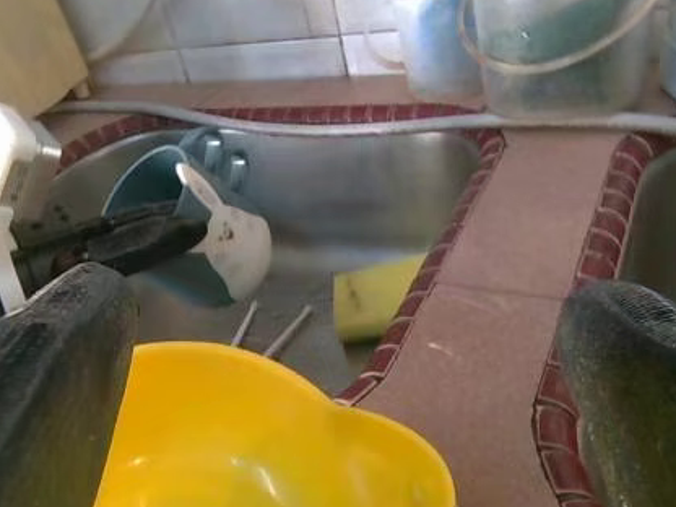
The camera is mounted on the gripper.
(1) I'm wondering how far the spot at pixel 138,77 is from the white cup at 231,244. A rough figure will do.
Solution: 16 in
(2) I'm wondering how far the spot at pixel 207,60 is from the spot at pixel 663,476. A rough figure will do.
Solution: 25 in
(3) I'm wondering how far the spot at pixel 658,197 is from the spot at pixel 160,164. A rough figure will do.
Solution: 12 in
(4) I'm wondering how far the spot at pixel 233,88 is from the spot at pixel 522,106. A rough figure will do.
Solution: 12 in
